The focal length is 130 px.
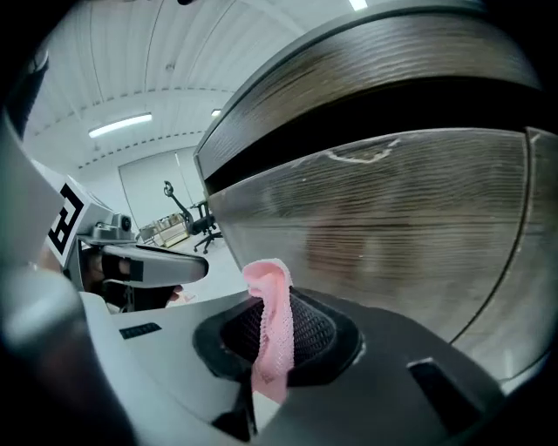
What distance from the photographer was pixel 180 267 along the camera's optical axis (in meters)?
0.106

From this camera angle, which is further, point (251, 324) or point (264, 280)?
point (264, 280)

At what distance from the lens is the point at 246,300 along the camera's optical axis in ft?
0.255

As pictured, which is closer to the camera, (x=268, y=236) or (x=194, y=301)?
(x=268, y=236)

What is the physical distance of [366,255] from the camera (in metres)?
0.094

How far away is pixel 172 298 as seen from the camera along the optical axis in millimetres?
121

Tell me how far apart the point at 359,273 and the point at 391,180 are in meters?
0.081

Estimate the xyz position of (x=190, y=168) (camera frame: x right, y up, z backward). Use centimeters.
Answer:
(-268.4, 163.4, -336.7)

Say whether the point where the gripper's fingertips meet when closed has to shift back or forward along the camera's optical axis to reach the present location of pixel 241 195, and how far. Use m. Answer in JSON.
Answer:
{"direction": "forward", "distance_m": 0.057}

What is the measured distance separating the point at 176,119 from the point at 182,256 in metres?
4.001

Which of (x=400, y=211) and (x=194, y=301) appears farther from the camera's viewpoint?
(x=194, y=301)

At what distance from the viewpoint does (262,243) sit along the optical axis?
0.177 meters

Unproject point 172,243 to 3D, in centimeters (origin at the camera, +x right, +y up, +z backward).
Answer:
(-270.0, -51.9, -276.1)

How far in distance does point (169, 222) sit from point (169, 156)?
1915mm

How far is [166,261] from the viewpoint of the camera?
0.096m

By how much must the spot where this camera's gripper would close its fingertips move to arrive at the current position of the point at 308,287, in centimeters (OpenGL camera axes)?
(4.3, -2.8, -4.8)

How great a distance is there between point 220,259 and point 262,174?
62.16 inches

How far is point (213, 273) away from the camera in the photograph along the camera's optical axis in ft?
3.926

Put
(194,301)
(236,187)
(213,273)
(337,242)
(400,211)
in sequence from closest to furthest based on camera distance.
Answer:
(400,211) → (337,242) → (236,187) → (194,301) → (213,273)

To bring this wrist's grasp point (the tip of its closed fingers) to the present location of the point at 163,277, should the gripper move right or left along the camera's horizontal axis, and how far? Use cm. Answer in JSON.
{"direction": "left", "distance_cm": 10.1}

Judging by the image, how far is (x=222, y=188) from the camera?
0.206m

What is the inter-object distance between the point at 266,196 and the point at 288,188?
0.099 feet

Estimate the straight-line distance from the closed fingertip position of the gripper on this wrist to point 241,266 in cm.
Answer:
18.0

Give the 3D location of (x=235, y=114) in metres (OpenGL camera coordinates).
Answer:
(-0.047, 0.115, -0.113)

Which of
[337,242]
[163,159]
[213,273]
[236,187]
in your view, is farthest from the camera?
[163,159]

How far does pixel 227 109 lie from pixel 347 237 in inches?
7.23

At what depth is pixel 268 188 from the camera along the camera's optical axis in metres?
0.131
